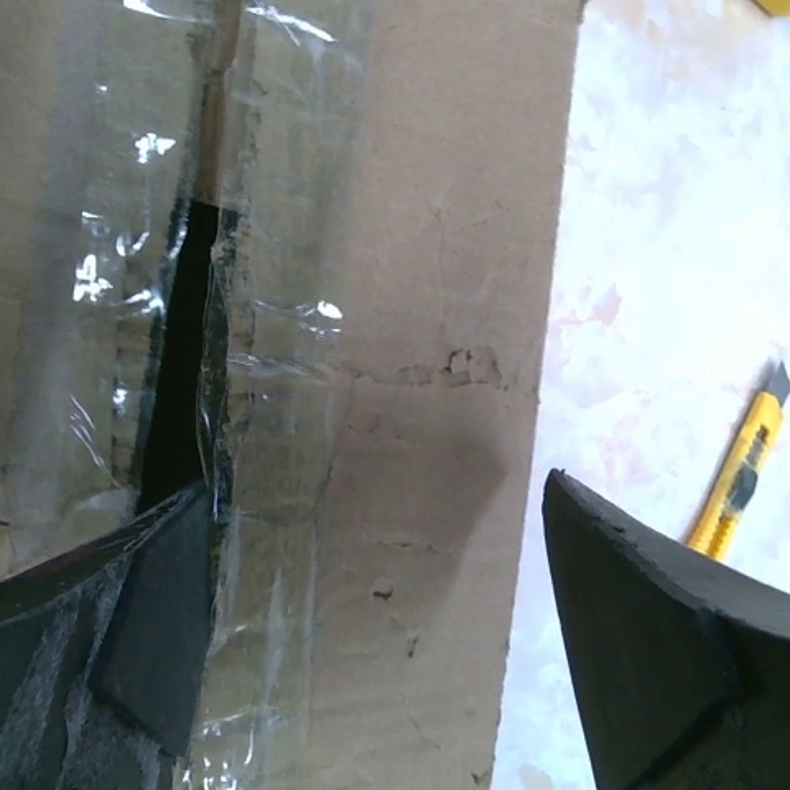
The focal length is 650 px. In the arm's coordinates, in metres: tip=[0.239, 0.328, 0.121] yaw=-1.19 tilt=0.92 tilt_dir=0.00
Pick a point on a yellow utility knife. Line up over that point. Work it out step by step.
Yellow utility knife: at (738, 481)
Where the gripper would land: (382, 485)
Error right in the picture ≈ 0.253 m
Error up in the picture ≈ -0.031 m
Picture right, in the arm's axes = (cos(yaw), sin(yaw)) = (cos(-1.19), sin(-1.19)) = (0.372, -0.928)
Picture up, in the arm's axes = (-sin(yaw), cos(yaw)) = (0.928, 0.372)
Move = error right × picture right + error up × picture up = 0.253 × (0.372, -0.928) + (-0.031) × (0.928, 0.372) = (0.065, -0.246) m
Goal = tip + move = (0.239, 0.328) + (0.065, -0.246) = (0.304, 0.082) m
Distance to move = √(0.065² + (-0.246)²) = 0.254 m
Already lined up (within 0.02 m)? 0.254 ≥ 0.02, so no
